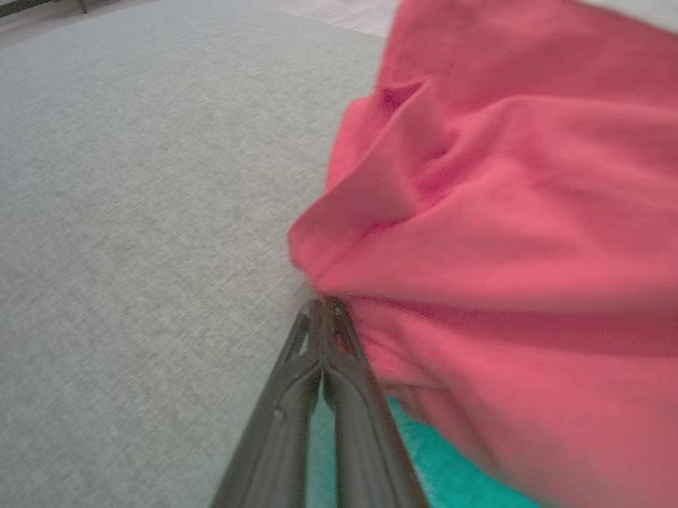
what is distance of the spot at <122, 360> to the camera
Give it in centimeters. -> Around 11.4 cm
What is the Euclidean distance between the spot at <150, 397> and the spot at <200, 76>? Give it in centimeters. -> Around 24.5 cm
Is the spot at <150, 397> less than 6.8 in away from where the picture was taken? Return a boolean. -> True
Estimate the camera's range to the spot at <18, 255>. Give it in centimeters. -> Around 14.8 cm
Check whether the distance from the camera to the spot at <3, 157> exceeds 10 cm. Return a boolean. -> True
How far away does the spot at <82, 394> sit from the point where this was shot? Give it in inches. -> Around 4.2 in
